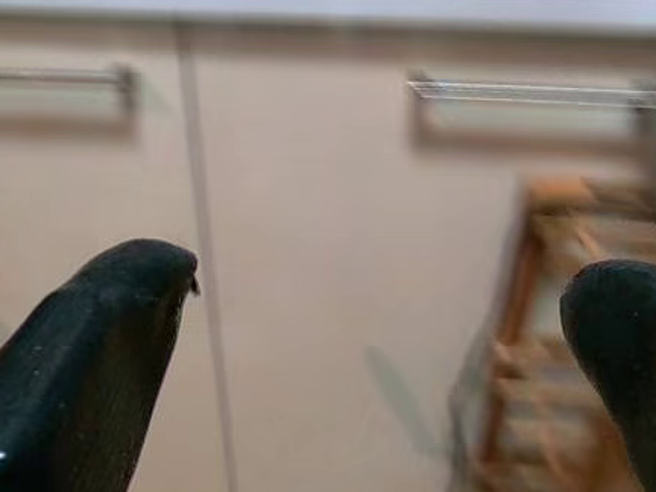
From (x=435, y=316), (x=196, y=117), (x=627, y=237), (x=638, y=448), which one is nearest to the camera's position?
(x=638, y=448)

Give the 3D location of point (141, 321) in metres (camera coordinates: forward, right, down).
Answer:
(0.082, -0.025, 0.010)

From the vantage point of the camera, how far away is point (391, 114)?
0.489 meters

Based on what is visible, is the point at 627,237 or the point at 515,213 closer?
the point at 627,237

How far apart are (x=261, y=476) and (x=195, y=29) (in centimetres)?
57.7

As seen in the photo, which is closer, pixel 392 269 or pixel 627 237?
pixel 627 237

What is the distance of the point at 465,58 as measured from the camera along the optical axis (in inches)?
18.01

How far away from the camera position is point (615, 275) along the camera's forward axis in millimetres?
91

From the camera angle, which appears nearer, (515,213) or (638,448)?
(638,448)

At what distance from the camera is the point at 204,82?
0.492 meters

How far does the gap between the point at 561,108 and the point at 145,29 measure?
331 millimetres

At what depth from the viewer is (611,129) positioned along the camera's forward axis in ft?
1.568

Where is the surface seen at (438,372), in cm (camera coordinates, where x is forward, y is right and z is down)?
(66.2, 11.8, 13.6)

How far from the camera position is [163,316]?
0.090 m

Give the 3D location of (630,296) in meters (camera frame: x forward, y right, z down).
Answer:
(0.086, 0.043, 0.007)

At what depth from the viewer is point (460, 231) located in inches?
21.59

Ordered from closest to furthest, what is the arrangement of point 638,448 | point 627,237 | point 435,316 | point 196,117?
point 638,448 < point 627,237 < point 196,117 < point 435,316

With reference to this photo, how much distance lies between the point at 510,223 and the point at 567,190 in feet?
0.210

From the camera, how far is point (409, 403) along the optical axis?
0.698 m

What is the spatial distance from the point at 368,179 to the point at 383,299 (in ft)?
0.445

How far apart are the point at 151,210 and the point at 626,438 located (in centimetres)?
52.6

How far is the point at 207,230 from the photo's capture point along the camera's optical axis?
0.575m
